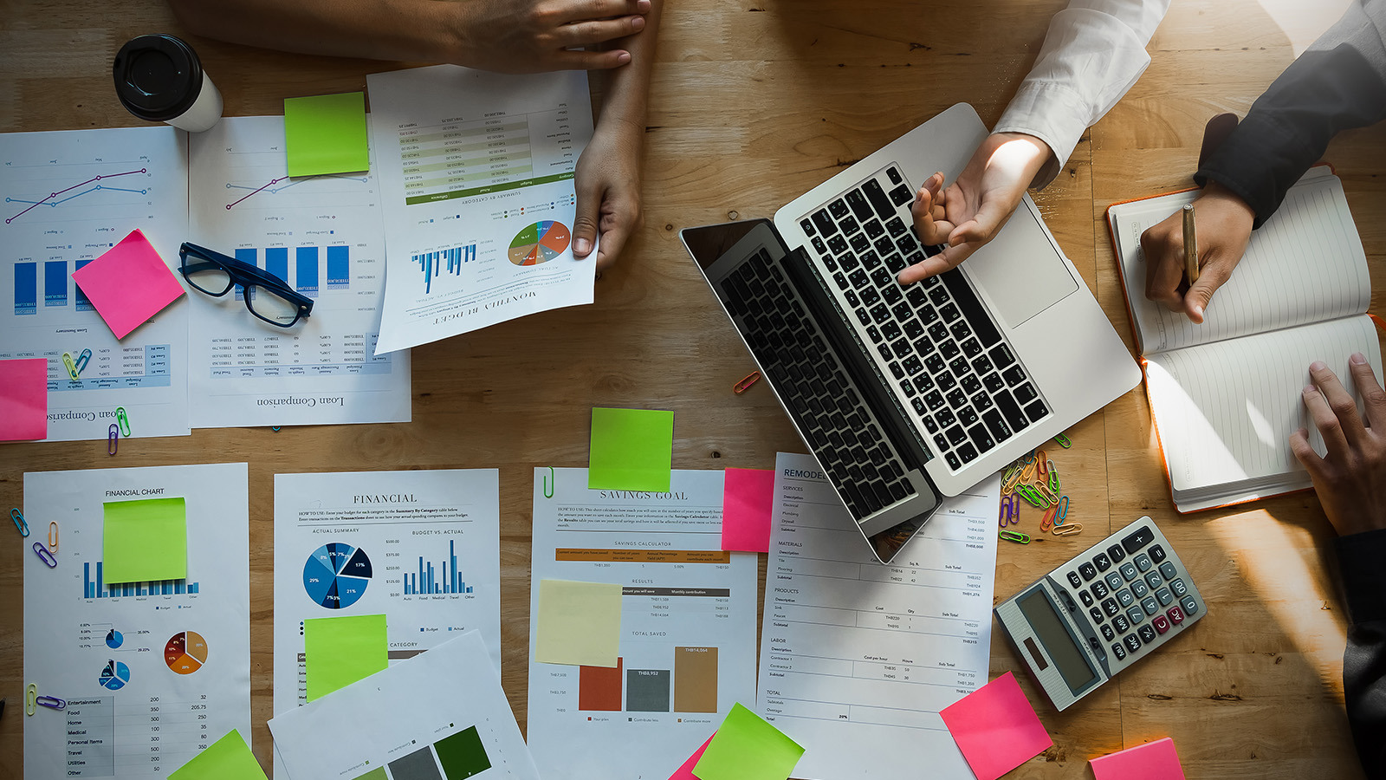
**real length of the lined notebook page at (1266, 274)?
[1] 11 centimeters
[2] 22 centimeters
[3] 3 centimeters
[4] 5 centimeters**
2

**Could a parallel gripper set to 9 centimeters close around the lined notebook page at (1266, 274)?
[1] Yes
[2] No**
2

**Longest dimension, the laptop keyboard at (922, 323) vs the black calculator: which is greater?
[1] the black calculator
[2] the laptop keyboard**
2

**distance from camera to the pink sticky note at (128, 283)?
[1] 139 centimeters
[2] 88 centimeters**
2

**Set the gripper width for the pink sticky note at (128, 283): how wide is it?
[1] 4 centimeters
[2] 7 centimeters**
2

**Quick check: the black calculator wider than 5.4 centimeters?
[1] No
[2] Yes**
2

**Could a parallel gripper set to 50 centimeters close around the silver laptop?
[1] Yes
[2] No**
1

**Longest visible extent of the black eyeglasses?
[1] 29 centimeters
[2] 13 centimeters**
2

